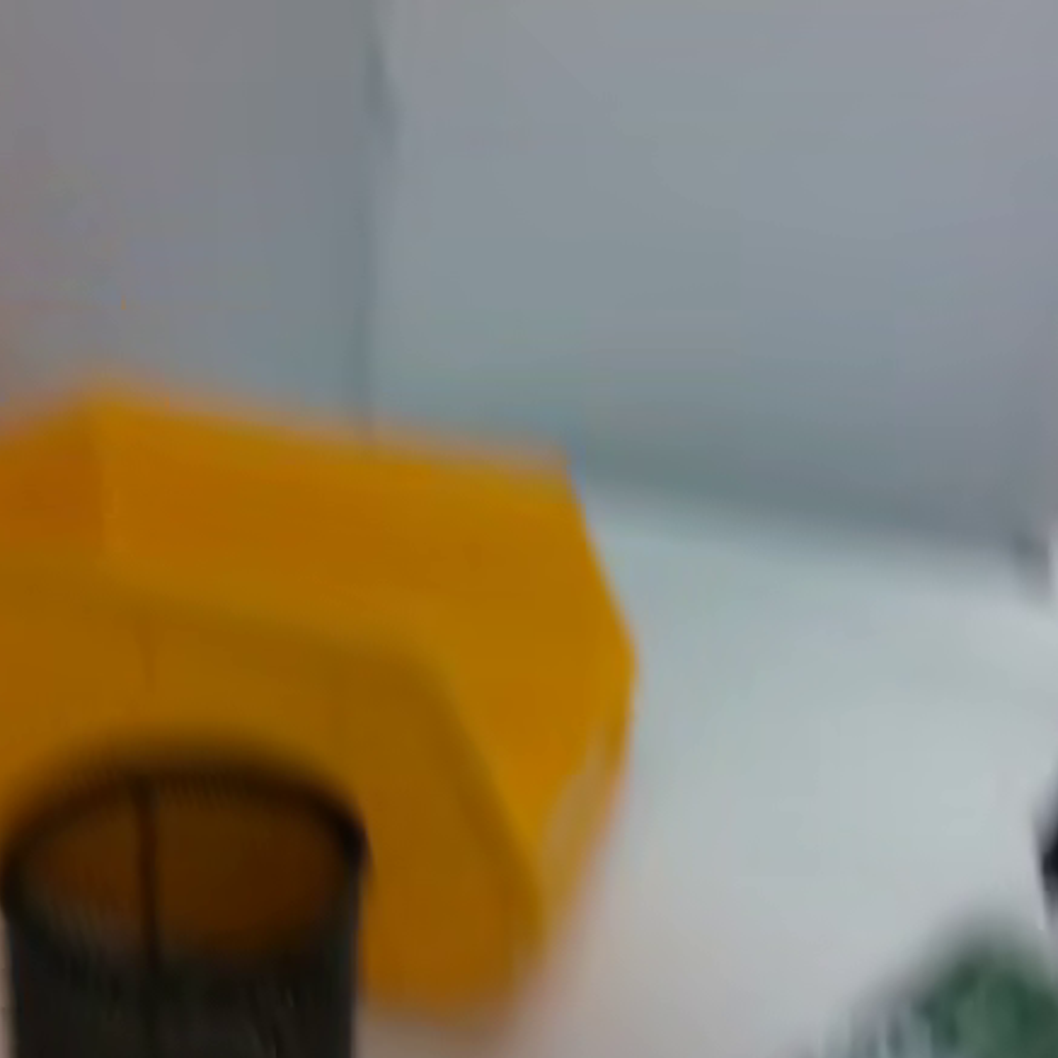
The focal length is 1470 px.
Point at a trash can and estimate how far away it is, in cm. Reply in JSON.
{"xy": [180, 894], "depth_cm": 37.0}
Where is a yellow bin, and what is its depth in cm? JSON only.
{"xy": [466, 647], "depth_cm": 52.4}
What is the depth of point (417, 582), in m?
0.522
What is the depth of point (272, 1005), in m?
0.302
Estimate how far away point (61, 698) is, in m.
0.436
